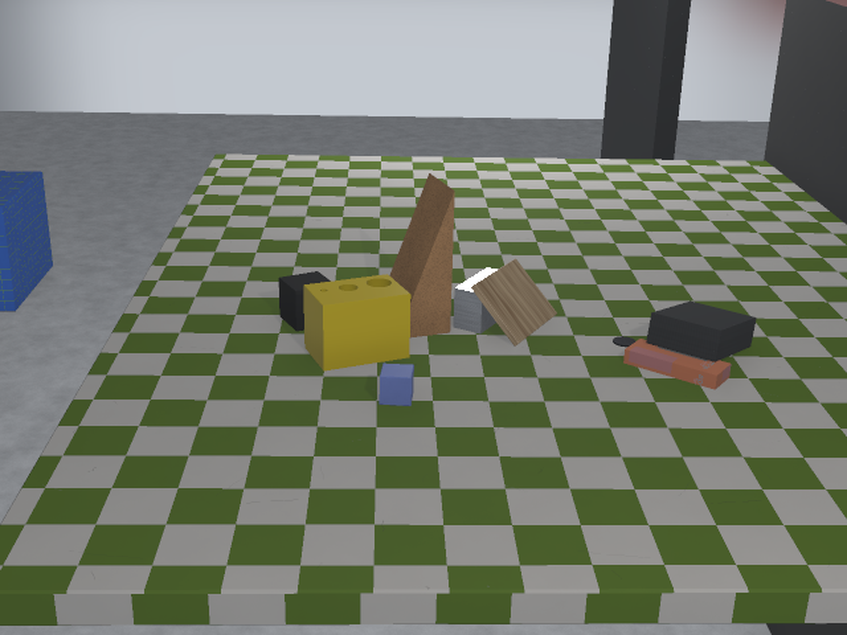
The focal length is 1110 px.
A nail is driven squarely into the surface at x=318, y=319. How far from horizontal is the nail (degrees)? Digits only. 0
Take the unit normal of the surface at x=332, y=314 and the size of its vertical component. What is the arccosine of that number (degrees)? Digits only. 90
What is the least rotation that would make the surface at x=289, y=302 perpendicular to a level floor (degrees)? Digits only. 0
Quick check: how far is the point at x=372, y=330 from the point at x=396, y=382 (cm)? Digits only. 9.8
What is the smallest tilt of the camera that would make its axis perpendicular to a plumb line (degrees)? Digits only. 22
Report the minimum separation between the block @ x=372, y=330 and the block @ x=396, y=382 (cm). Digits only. 6.2
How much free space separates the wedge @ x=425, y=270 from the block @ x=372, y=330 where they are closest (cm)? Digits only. 0.4
